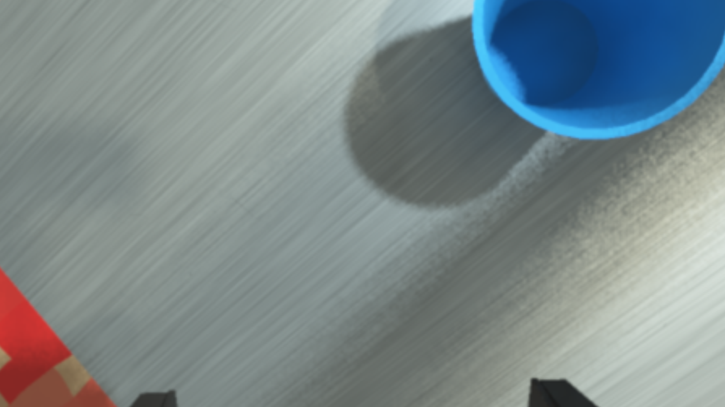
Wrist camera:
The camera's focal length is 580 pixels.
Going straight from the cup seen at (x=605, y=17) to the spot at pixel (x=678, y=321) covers 140 mm.
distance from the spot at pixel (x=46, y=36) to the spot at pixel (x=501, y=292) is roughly 265 mm
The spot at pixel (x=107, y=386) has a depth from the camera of 308 mm.
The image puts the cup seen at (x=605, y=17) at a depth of 246 mm.
